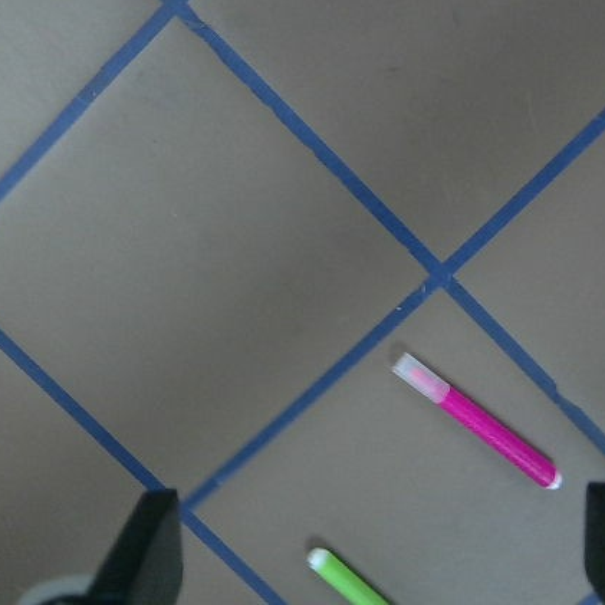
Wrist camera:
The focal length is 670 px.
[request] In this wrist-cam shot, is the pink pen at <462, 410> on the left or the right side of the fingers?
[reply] right
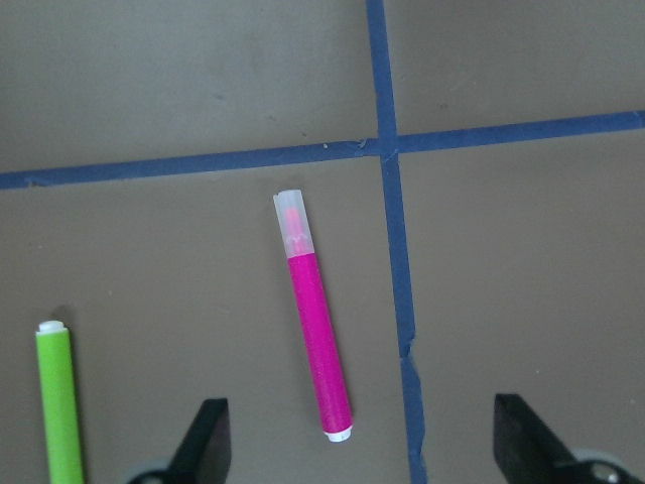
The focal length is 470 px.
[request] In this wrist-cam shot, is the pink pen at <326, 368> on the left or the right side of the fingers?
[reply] left
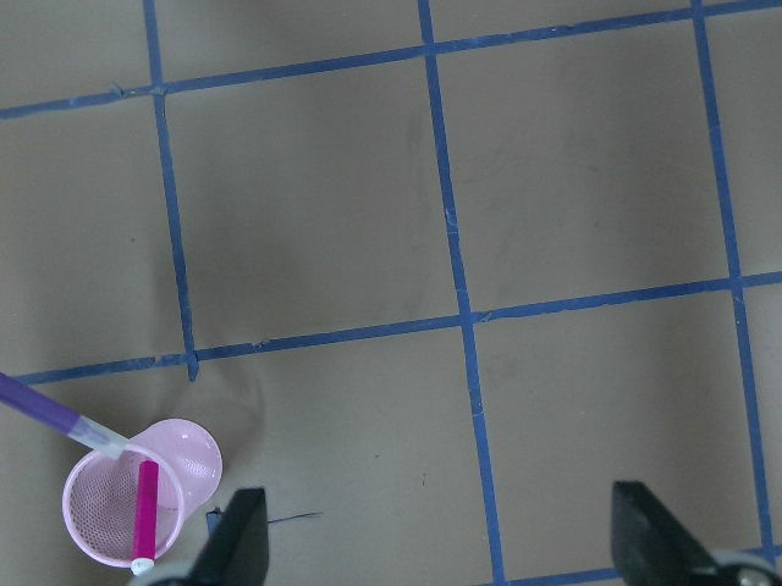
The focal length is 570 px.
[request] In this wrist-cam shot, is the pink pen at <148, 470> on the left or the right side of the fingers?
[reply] left
